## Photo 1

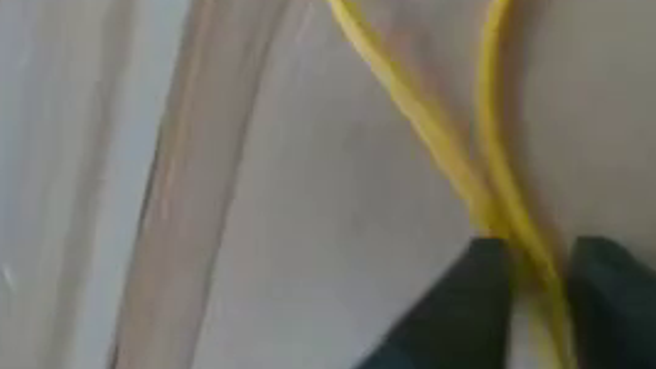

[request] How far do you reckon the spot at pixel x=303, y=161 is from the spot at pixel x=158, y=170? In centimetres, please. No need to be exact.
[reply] 2 cm
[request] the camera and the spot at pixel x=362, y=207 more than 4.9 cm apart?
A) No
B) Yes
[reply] B
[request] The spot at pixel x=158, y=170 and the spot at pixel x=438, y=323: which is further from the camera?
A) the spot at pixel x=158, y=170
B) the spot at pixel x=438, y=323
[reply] A
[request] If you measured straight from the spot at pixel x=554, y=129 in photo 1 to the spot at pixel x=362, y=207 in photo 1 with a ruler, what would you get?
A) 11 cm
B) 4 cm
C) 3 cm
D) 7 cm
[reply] C
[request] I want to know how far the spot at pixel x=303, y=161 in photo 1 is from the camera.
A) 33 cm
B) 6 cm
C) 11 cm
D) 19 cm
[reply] C
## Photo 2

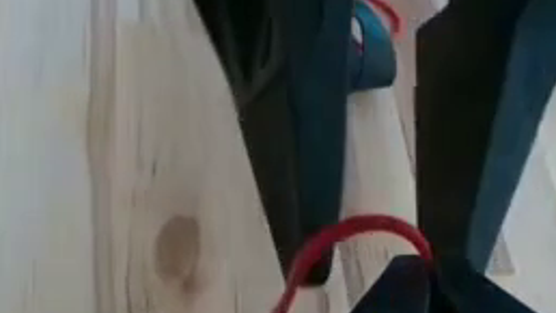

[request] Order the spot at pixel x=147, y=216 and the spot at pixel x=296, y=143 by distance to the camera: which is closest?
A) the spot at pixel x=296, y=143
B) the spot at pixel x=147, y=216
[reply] A
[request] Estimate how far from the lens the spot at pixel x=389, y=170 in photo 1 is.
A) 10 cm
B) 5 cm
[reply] A
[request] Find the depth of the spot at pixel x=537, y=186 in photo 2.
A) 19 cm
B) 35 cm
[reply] B
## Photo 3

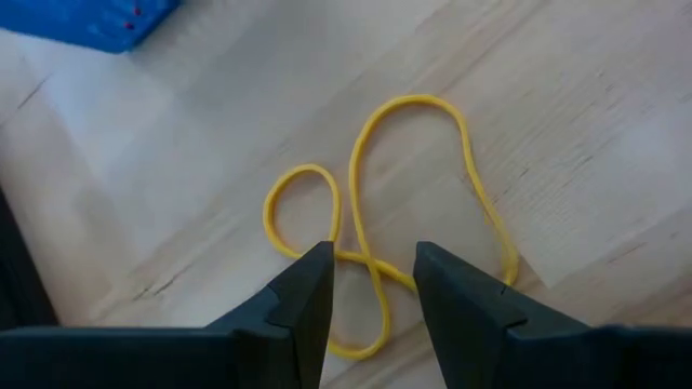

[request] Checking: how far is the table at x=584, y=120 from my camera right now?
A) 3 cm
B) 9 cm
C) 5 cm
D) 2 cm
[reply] B
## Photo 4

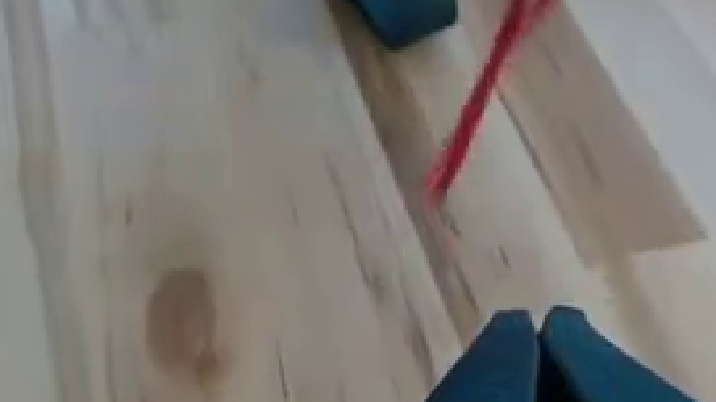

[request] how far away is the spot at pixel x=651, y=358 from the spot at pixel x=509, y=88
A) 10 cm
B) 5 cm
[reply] A
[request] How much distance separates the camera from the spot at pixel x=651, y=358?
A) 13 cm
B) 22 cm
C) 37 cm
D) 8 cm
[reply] B
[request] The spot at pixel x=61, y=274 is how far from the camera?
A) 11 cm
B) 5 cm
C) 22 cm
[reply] C
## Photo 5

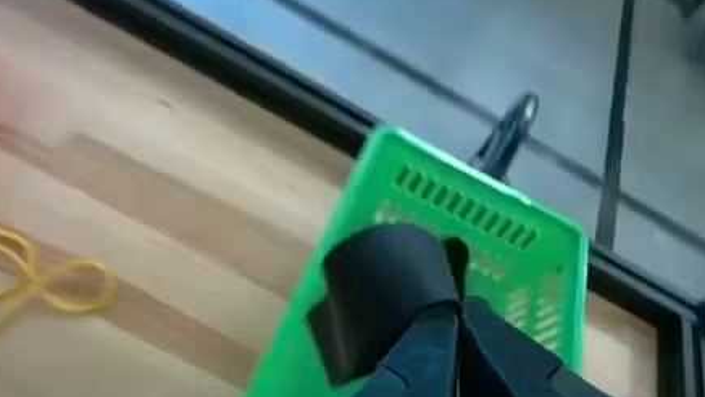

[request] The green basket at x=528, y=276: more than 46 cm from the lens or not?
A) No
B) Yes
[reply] A
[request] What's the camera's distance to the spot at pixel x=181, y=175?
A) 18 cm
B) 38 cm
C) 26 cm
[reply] C
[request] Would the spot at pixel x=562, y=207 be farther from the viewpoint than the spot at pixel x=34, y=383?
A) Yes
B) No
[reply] A
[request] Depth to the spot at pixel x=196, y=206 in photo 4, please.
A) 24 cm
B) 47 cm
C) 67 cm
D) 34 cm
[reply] A
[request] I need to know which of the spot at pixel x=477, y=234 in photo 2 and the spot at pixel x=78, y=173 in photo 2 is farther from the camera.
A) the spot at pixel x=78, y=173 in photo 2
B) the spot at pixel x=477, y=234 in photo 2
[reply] A
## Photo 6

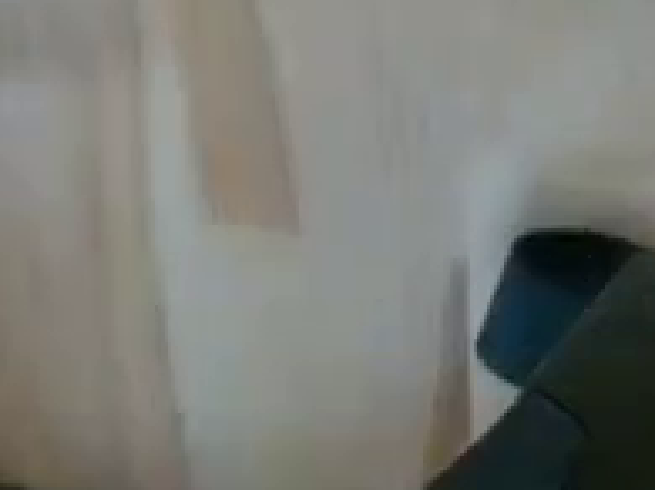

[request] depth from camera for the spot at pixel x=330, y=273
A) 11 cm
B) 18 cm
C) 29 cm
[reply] B
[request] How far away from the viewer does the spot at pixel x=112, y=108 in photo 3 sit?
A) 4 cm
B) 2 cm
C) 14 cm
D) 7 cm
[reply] C
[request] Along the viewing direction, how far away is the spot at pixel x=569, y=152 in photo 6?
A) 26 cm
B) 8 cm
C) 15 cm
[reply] C
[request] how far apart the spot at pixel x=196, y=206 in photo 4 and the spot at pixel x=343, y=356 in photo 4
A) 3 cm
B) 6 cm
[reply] B
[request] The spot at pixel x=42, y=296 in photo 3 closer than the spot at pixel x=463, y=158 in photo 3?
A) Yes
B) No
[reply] B
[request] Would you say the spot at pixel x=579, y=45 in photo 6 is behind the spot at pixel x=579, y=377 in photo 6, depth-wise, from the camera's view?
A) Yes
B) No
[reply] A
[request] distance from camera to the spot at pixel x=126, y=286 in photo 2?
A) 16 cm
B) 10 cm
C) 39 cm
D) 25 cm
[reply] D
